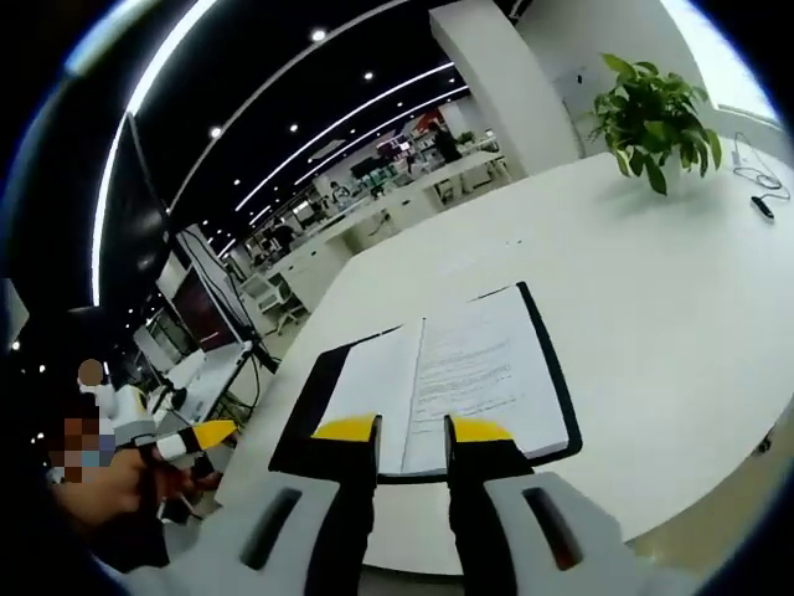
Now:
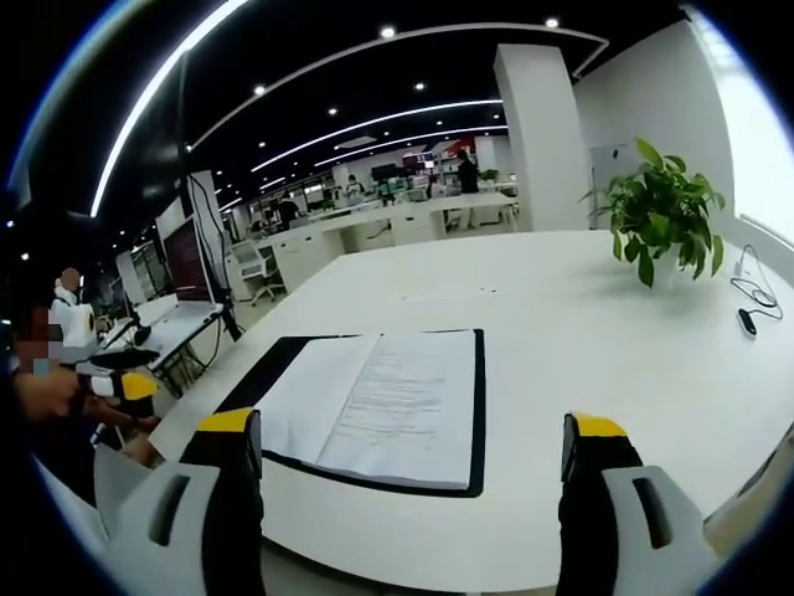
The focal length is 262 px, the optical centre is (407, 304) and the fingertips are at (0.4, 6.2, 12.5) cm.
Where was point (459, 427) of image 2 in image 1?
[540, 385]
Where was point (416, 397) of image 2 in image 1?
[484, 369]
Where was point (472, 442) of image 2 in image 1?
[557, 397]
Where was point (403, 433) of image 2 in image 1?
[484, 411]
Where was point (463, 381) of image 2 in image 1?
[526, 338]
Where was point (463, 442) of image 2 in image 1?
[549, 400]
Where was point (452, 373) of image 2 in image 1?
[512, 332]
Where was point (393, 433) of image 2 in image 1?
[474, 414]
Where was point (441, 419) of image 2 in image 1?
[517, 383]
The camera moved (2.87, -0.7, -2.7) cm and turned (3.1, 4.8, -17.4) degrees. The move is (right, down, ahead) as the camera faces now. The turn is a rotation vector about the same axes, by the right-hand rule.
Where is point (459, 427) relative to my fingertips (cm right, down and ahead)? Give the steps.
Match in image 1: (540, 385)
Lens distortion: too large to triangulate
Depth by eye ≈ 29.0 cm
Right of the camera ≈ 6.3 cm
Down from the camera ≈ 15.1 cm
From the fingertips = (right, down, depth) − fingertips = (6.3, 15.1, 29.0) − (0.4, 6.2, 12.5) = (5.9, 8.9, 16.5) cm
Between the fingers? no
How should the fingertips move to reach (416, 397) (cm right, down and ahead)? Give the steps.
Match in image 1: (484, 369)
Lens distortion: too large to triangulate
Depth by eye ≈ 35.1 cm
Right of the camera ≈ 1.2 cm
Down from the camera ≈ 13.2 cm
From the fingertips = (right, down, depth) − fingertips = (1.2, 13.2, 35.1) − (0.4, 6.2, 12.5) = (0.8, 7.0, 22.6) cm
Between the fingers? no
